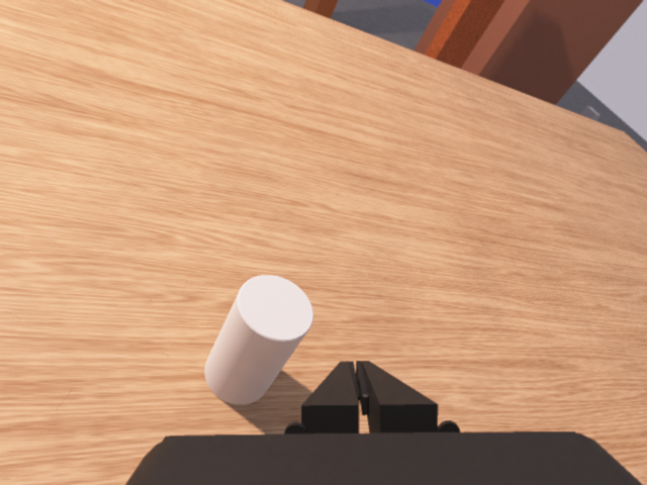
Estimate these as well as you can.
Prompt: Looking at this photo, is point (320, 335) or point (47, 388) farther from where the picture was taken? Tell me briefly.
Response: Point (320, 335) is farther.

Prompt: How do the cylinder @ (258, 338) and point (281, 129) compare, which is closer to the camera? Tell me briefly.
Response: the cylinder @ (258, 338)

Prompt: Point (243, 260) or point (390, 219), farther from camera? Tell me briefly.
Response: Point (390, 219), it's more distant.

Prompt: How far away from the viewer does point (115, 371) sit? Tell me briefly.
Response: Around 216 mm.

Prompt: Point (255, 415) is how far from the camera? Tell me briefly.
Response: It's 229 mm away.

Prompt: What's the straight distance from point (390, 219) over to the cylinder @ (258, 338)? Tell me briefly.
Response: Approximately 239 mm.

